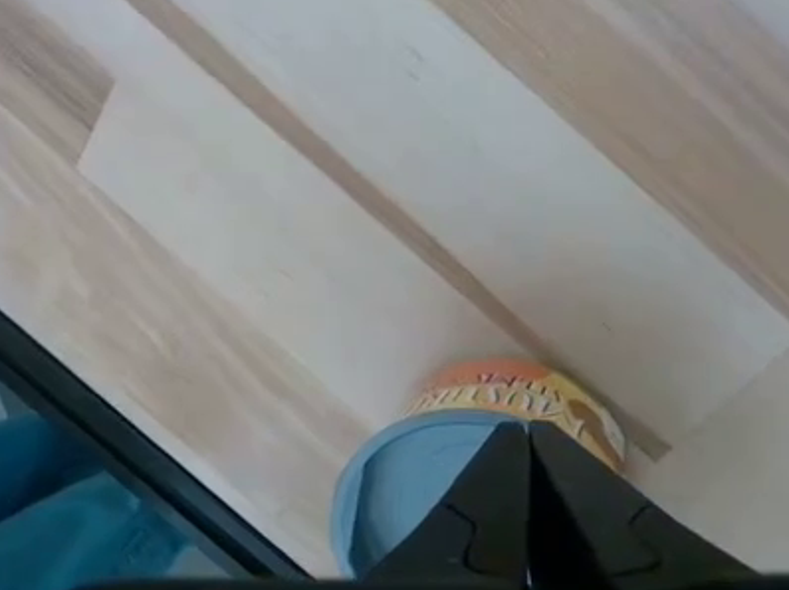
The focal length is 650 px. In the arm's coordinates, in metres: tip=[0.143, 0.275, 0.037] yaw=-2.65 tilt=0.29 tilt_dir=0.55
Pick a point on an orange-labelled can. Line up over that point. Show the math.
Orange-labelled can: pixel (510, 402)
Going straight down, the gripper lands at: (567, 339)
Error right in the image ≈ -0.009 m
Error up in the image ≈ -0.006 m
Image right, in the arm's axes = (cos(yaw), sin(yaw)) = (cos(-2.65), sin(-2.65)) = (-0.882, -0.472)
Image up, in the arm's axes = (-sin(yaw), cos(yaw)) = (0.472, -0.882)
Move = error right × image right + error up × image up = -0.009 × (-0.882, -0.472) + (-0.006) × (0.472, -0.882) = (0.005, 0.010) m
Goal = tip + move = (0.143, 0.275) + (0.005, 0.010) = (0.148, 0.285) m
Distance to move = √(0.005² + 0.010²) = 0.011 m
Already lined up (within 0.02 m)? 0.011 < 0.02, so yes
